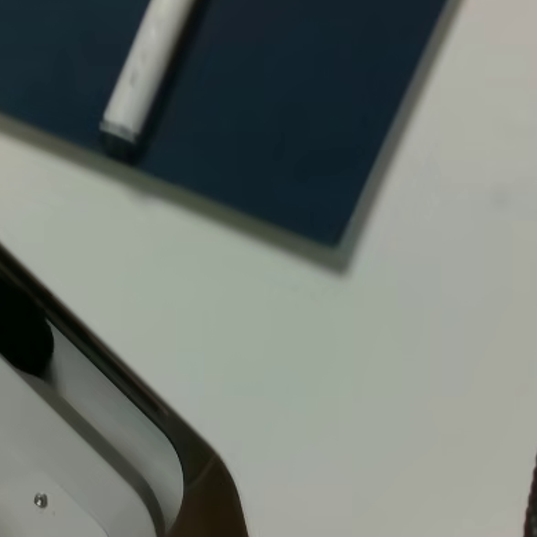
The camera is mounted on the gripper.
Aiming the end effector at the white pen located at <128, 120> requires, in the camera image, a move up.
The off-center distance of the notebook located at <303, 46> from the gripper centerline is 1.9 inches right.
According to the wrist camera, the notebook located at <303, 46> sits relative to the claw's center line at 1.5 inches up.
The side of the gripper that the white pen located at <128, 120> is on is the left.
